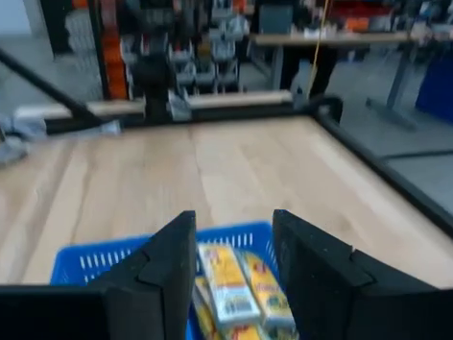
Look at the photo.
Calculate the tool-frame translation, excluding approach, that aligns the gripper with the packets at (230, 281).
Right 1.5 cm / down 14.7 cm.
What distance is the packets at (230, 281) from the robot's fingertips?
Around 20.3 cm.
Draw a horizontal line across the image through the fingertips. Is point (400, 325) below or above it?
Below.
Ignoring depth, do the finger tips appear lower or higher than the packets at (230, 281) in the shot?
Higher.
